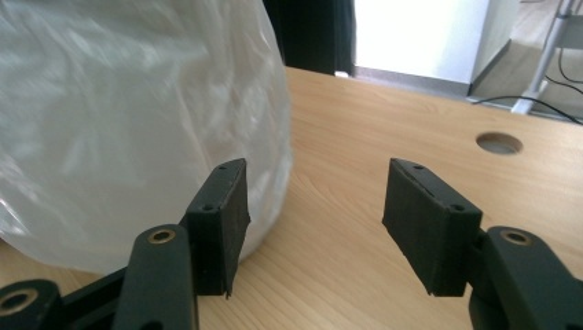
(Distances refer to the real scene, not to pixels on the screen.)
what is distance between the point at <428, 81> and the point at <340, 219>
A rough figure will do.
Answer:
167 centimetres
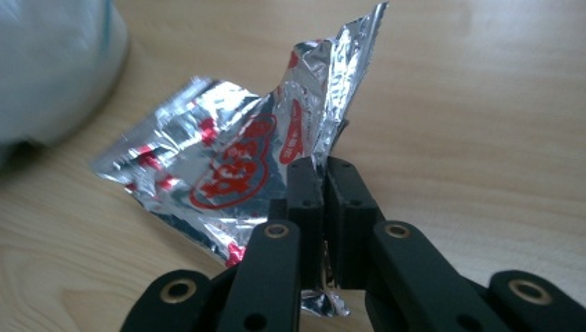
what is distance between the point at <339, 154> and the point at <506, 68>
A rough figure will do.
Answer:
11 centimetres
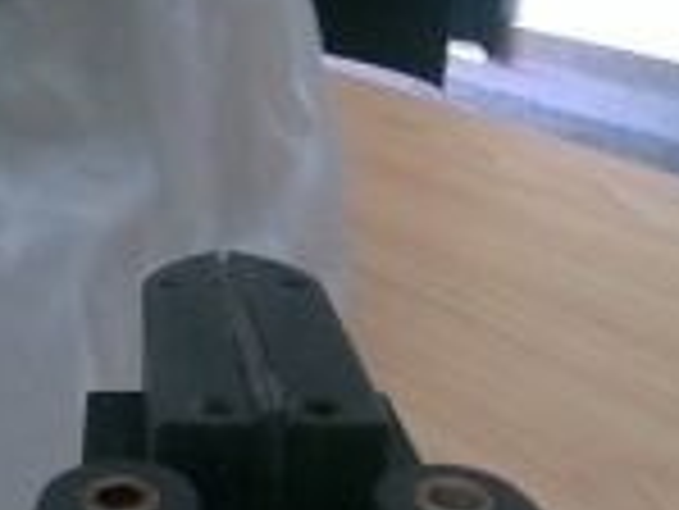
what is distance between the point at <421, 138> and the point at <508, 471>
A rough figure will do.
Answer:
27 centimetres
